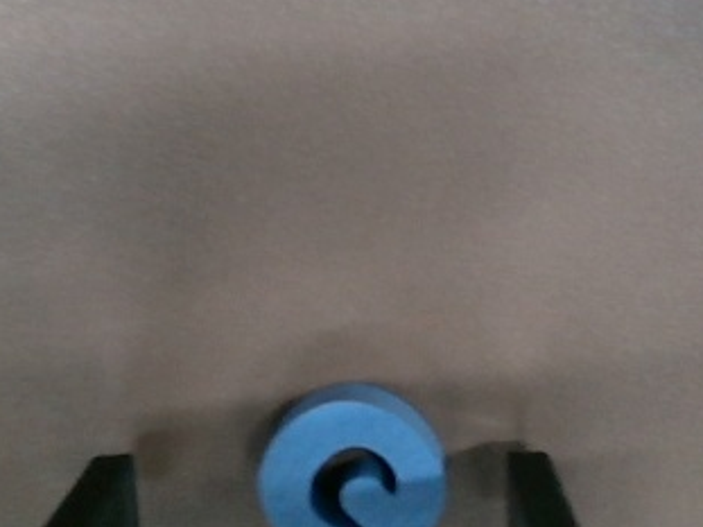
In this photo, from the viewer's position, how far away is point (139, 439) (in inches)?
6.48

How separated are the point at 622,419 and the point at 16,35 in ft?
0.406

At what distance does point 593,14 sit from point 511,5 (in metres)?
0.013

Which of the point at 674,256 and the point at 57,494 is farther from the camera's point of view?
the point at 57,494

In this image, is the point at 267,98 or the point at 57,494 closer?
the point at 267,98

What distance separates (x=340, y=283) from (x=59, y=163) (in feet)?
0.172

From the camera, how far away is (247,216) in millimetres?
151

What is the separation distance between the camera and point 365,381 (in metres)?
0.158

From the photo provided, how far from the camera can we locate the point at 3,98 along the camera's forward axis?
14.8 cm

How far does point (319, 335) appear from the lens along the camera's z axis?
0.156m

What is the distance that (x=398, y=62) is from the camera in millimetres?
142

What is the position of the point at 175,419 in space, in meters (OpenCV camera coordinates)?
(-0.032, 0.028, 0.163)

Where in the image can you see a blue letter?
(353, 476)

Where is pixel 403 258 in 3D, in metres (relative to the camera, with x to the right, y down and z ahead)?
(0.009, -0.001, 0.151)

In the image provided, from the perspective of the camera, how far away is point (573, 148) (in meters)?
0.144

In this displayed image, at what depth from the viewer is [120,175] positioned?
0.150m
